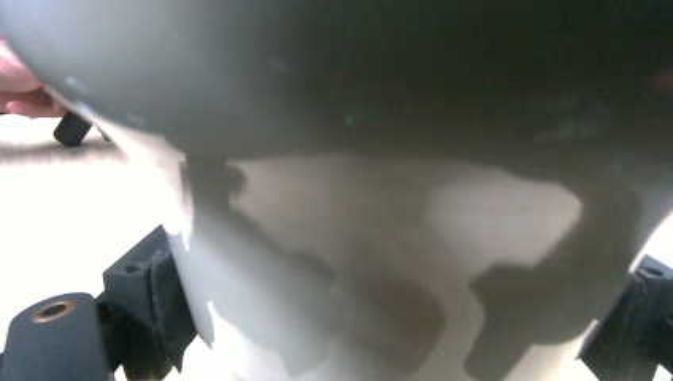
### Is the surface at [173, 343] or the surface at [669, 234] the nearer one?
The surface at [173, 343].

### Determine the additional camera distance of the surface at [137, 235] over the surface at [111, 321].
16.9 centimetres.

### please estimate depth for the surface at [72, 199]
26.8 centimetres.

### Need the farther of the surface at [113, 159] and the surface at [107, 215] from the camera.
The surface at [113, 159].

